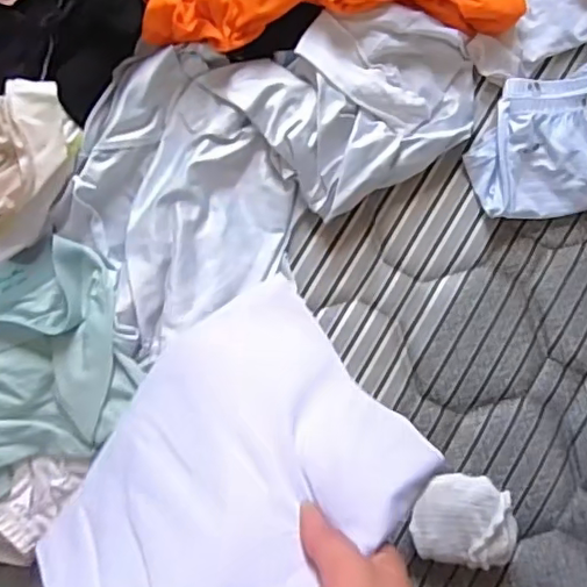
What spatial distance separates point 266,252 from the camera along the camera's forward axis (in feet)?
1.857

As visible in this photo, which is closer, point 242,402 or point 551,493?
point 242,402

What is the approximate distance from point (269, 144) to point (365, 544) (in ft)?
1.017

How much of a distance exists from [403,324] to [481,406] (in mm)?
100

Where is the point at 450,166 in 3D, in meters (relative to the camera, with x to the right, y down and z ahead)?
(0.142, -0.114, 0.563)

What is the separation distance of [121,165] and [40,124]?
6.5 centimetres

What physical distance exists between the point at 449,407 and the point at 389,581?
0.227m

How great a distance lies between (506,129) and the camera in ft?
1.763

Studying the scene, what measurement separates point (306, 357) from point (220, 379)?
0.062 metres

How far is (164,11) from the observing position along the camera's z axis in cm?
49.4

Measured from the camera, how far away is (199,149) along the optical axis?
54.2 cm

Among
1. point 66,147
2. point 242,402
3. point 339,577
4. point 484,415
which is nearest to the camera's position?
point 339,577

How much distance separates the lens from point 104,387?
55.8 centimetres

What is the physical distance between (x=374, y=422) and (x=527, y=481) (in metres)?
0.216

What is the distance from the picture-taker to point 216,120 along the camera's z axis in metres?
0.540

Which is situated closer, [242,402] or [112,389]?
[242,402]

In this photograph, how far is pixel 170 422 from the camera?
19.31 inches

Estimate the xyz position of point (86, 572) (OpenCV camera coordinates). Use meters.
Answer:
(-0.124, 0.169, 0.465)

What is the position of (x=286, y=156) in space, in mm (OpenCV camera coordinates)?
(-5, -116, 540)

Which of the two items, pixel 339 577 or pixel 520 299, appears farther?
pixel 520 299

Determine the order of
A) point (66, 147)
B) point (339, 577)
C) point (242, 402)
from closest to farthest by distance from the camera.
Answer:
point (339, 577)
point (242, 402)
point (66, 147)

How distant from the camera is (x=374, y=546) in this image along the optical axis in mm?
401

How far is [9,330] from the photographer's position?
550 mm
